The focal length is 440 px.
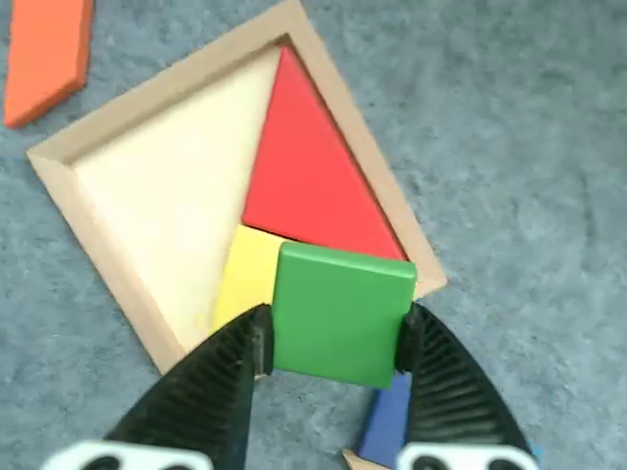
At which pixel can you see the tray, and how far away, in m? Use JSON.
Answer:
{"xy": [161, 220], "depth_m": 0.179}

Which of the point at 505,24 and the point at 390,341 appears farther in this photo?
the point at 505,24

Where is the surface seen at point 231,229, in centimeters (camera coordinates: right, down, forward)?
(-3.8, -0.2, 17.9)

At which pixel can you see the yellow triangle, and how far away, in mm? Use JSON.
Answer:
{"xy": [243, 285], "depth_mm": 174}

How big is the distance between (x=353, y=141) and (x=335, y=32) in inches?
1.73

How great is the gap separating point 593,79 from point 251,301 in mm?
159

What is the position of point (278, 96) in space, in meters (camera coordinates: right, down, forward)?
(-0.017, -0.052, 0.165)

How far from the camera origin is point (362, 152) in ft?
0.551

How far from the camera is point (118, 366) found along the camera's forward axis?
0.187 meters

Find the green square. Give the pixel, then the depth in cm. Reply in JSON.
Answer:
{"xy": [337, 310], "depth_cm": 12.0}

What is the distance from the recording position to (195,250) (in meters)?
0.180

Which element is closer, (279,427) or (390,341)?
(390,341)

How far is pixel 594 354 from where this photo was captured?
0.184 m

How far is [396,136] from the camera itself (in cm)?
17.6

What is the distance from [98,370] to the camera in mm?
187

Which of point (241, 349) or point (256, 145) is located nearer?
point (241, 349)

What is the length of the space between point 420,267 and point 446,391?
8.6 centimetres

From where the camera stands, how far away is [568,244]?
0.179 m

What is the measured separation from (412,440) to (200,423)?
38mm

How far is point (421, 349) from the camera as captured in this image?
4.09 inches
